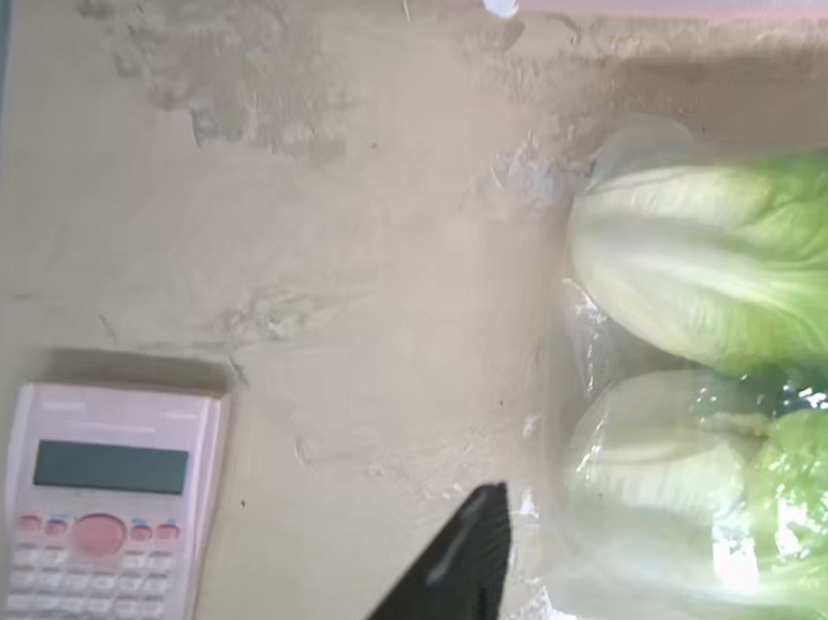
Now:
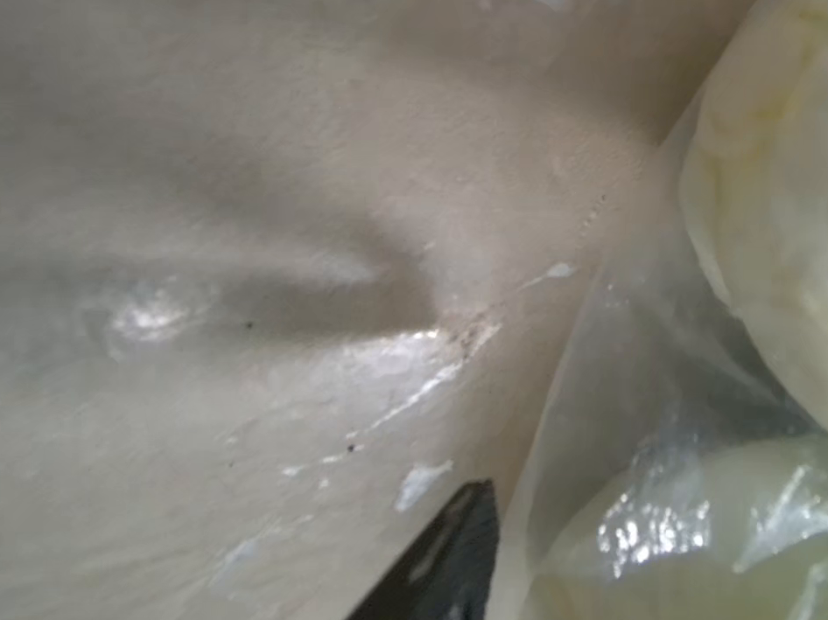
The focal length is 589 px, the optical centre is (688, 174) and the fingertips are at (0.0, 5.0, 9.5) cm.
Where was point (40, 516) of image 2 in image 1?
[414, 414]
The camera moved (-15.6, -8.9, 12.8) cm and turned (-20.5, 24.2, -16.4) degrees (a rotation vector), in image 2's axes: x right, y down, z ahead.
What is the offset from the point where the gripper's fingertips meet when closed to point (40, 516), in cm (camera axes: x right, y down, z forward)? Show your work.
In image 1: (414, 414)
Lens distortion: small
With the camera's turn undone = (414, 414) rotated by (20.5, -24.2, 16.4) degrees = (-5, 82)
Parallax in y = 82 − 516 = -434 px
Pixels from centre = 82 − 174 = -92 px
Depth = (focal length × move down − pixels from centre × move ahead) ÷ parallax = (589 × (-8.9) − (-92) × 12.8) ÷ (-434) = (-5242.1 − (-1177.6)) ÷ (-434) = -4064.5 ÷ (-434) = 9.4 cm
Right of the camera ≈ -10.4 cm
Down from the camera ≈ 5.1 cm
From the fingertips = (right, down, depth) − fingertips = (-10.4, 5.1, 9.4) − (0.0, 5.0, 9.5) = (-10.4, 0.1, -0.1) cm
Is that point where the fingertips would close? no
